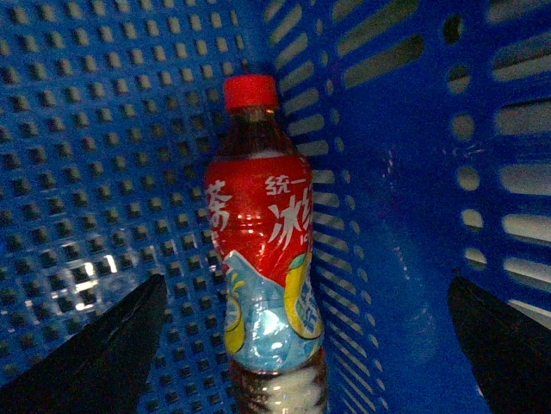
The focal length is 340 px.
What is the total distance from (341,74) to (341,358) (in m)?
0.19

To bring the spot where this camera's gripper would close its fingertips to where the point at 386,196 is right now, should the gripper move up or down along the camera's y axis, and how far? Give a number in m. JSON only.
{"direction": "up", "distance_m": 0.029}

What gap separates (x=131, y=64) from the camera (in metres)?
0.19

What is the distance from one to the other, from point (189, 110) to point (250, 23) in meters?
0.07

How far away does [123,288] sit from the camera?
0.694ft

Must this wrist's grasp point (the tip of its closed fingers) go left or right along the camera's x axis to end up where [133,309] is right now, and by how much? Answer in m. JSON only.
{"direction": "left", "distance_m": 0.042}

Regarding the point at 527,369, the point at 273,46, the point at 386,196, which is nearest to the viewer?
the point at 527,369

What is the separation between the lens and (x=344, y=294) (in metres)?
0.21

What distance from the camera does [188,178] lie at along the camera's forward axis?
214 millimetres

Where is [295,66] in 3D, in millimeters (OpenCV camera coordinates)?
(11, -78, 186)

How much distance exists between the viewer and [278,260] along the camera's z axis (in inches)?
7.09

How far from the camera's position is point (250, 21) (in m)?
0.21

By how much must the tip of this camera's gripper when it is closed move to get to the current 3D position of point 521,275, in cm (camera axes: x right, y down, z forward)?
(6.7, -0.3, 0.3)

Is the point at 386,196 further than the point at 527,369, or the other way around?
the point at 386,196

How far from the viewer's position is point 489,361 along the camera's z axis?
8.3 centimetres

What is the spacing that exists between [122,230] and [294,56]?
0.14 m

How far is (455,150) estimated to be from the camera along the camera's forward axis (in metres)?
0.11

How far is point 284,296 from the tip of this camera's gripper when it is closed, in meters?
0.09

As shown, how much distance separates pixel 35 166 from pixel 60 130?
0.02 m

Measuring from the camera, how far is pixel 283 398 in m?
0.19

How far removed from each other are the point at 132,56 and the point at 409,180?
16.6 cm

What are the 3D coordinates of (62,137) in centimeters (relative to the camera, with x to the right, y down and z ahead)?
(-11.9, -4.1, 18.9)

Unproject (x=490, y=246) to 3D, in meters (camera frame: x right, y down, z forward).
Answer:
(0.069, 0.011, 0.110)

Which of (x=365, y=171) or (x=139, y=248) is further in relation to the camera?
(x=139, y=248)

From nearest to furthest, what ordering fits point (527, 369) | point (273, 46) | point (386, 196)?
point (527, 369), point (386, 196), point (273, 46)

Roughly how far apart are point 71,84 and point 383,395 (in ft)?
0.83
